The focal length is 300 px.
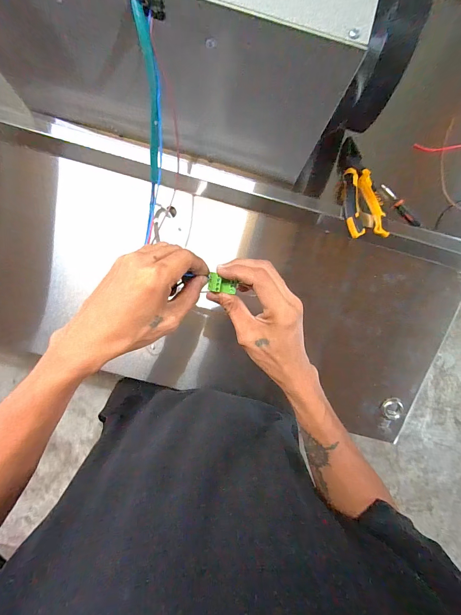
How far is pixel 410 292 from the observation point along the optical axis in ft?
1.681

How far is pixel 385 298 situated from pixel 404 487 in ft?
4.204

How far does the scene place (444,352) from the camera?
1.455 metres

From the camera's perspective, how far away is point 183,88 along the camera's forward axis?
16.03 inches

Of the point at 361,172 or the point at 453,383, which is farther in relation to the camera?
the point at 453,383

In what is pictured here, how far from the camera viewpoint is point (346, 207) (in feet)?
1.436

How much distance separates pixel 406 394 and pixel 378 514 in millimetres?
265

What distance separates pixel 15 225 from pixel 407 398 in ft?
6.211

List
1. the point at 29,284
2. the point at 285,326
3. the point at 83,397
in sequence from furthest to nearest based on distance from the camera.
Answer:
1. the point at 29,284
2. the point at 83,397
3. the point at 285,326

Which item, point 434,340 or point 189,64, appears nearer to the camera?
point 189,64

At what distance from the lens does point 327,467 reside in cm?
35.4

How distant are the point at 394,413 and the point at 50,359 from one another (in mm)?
559

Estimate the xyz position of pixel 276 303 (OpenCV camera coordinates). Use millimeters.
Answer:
(45, -4, 301)

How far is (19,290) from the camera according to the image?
1.707 m

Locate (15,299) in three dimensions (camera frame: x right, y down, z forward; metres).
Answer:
(-1.161, -0.043, 1.639)

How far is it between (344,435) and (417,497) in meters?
1.403

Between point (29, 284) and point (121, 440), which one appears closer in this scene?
point (121, 440)

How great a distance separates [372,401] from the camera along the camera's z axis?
0.556 metres

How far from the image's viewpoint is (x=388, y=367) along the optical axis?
0.544 meters

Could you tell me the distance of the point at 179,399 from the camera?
1.586 ft

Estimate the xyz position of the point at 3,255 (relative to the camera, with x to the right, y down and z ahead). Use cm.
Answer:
(-119.5, -27.3, 159.7)

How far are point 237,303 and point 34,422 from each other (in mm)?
216

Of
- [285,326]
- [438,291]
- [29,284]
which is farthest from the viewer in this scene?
[29,284]
